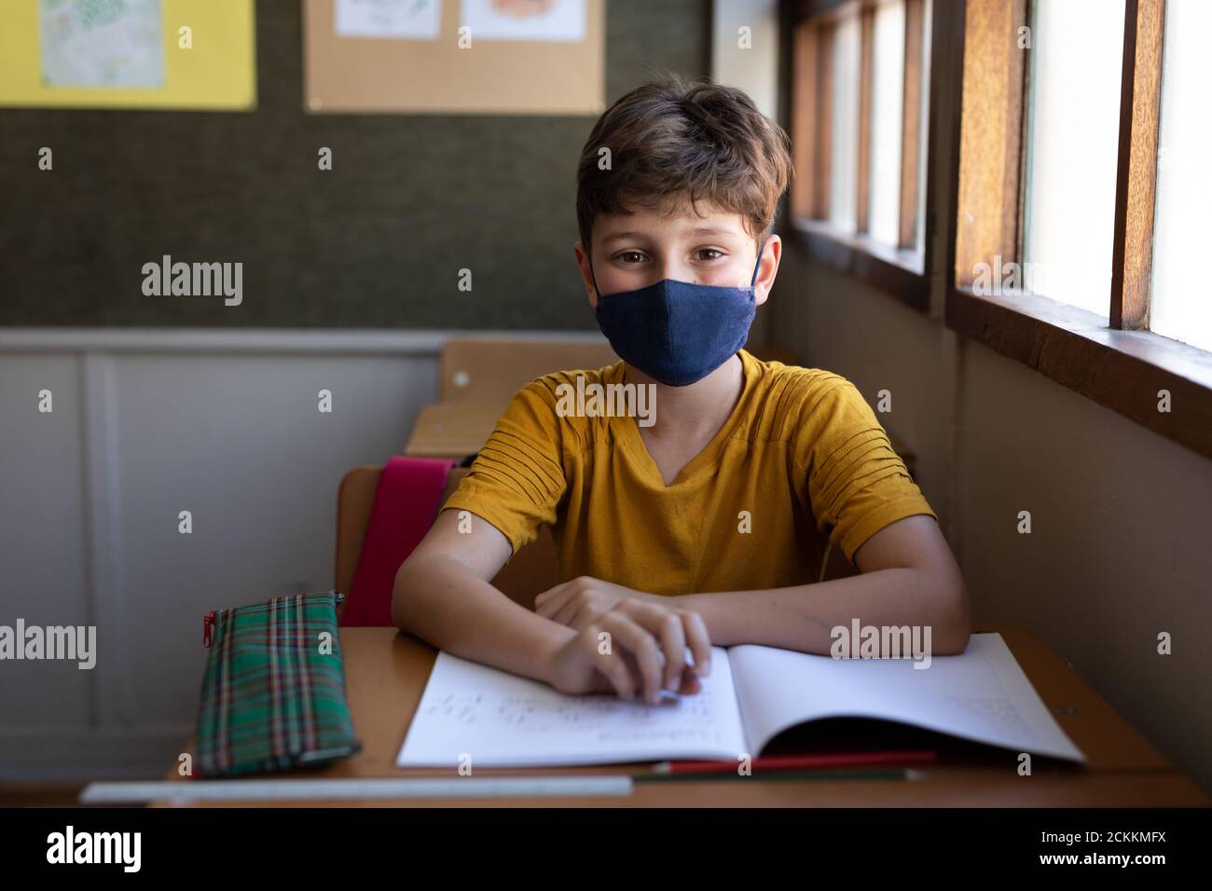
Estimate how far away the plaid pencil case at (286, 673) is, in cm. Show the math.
Endpoints: (275, 597), (273, 774)
Real size ≈ 12.7 cm
Apparent size = √((275 - 273)² + (774 - 597)²) = 177 px
Focal length ≈ 1280 px
Distance from the camera = focal length × real size / apparent size = 1280 × 12.7 / 177 = 91.8 cm
